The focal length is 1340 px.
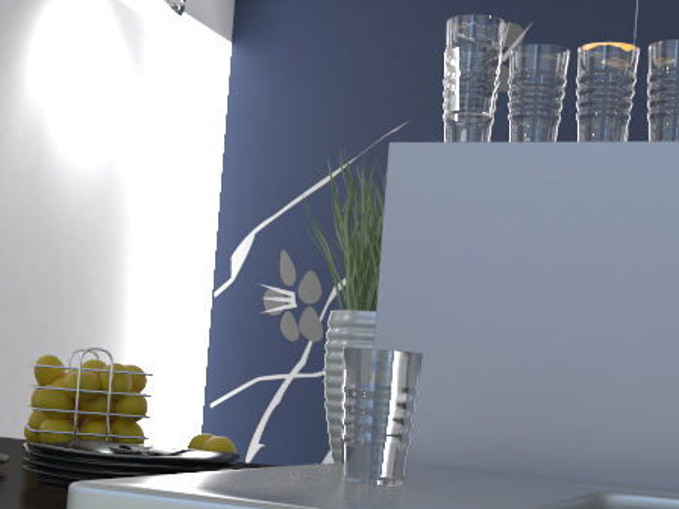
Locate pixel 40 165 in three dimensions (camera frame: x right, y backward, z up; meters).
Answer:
(-1.63, -7.27, 0.49)

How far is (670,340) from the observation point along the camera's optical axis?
1550mm

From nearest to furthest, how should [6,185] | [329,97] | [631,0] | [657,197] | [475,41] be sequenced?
1. [657,197]
2. [475,41]
3. [6,185]
4. [631,0]
5. [329,97]

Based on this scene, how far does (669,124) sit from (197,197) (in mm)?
7696

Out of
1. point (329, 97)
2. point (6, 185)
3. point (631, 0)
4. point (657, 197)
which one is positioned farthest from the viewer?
point (329, 97)

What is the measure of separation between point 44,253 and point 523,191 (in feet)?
19.7

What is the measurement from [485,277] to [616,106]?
0.25 metres

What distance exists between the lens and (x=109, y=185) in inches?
315

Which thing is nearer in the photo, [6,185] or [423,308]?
[423,308]

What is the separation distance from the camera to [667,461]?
5.03 feet

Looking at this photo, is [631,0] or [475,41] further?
[631,0]

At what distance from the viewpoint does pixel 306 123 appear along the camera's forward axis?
866 cm

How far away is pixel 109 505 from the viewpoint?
3.11 feet

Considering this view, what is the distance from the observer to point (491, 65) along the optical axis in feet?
5.54

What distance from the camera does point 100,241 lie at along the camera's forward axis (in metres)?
7.93

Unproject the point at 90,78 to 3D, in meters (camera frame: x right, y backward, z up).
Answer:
(-1.44, -7.76, 1.02)

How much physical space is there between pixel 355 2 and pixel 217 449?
22.5 ft

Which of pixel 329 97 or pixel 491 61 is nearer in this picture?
pixel 491 61

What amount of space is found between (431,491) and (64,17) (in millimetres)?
6696

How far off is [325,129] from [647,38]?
6.49 feet

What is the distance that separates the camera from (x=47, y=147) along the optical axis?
289 inches

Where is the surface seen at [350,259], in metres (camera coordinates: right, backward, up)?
(0.01, -1.84, -0.01)

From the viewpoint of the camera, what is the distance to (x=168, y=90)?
872 centimetres
